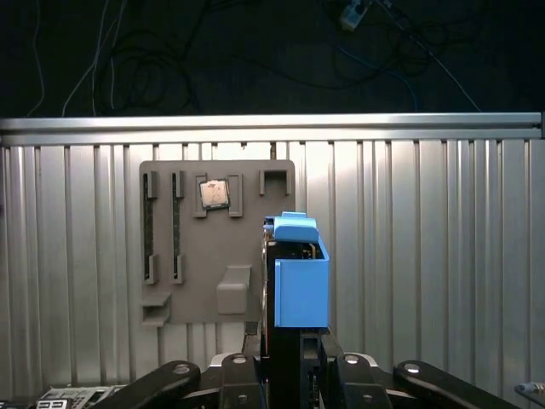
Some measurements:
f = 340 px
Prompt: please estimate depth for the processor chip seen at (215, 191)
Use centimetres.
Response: Roughly 44.0 centimetres.

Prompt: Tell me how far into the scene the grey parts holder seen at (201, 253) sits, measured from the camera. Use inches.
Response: Roughly 17.8 inches.

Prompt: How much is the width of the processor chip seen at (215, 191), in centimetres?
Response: Roughly 3.6 centimetres.

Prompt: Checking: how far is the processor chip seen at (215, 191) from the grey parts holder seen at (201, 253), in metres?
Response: Roughly 0.086 metres.

